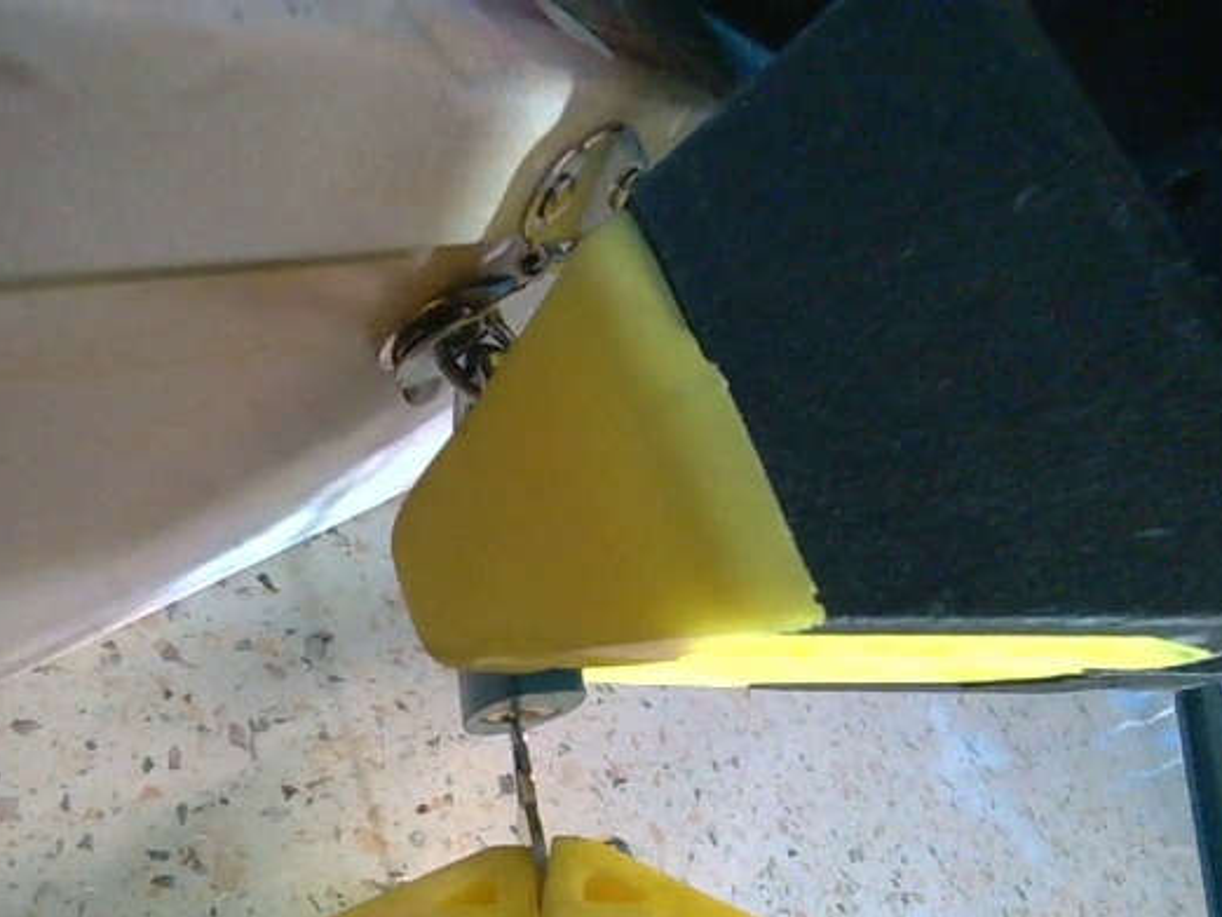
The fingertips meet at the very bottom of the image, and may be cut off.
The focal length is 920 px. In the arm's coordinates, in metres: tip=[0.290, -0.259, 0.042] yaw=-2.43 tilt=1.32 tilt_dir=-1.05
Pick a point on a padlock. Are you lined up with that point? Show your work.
Padlock: pixel (521, 700)
Where the gripper would land if lowered vertically: (537, 897)
Offset right in the picture: about -0.010 m
Offset up in the picture: about 0.013 m
Picture right, in the arm's axes = (cos(yaw), sin(yaw)) = (cos(-2.43), sin(-2.43)) = (-0.757, -0.653)
Picture up, in the arm's axes = (-sin(yaw), cos(yaw)) = (0.653, -0.757)
Move = offset right * picture right + offset up * picture up = -0.010 * (-0.757, -0.653) + 0.013 * (0.653, -0.757) = (0.016, -0.003) m
Goal = tip + move = (0.290, -0.259) + (0.016, -0.003) = (0.306, -0.262) m
Distance to move = sqrt(0.016^2 + (-0.003)^2) = 0.016 m
Lined up (within 0.02 m)? 0.016 < 0.02, so yes
